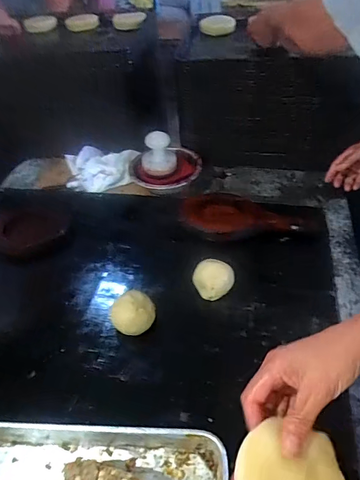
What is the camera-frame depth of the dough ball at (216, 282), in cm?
69.5
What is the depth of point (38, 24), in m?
1.103
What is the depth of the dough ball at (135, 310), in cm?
64.8
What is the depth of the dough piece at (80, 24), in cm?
112.5
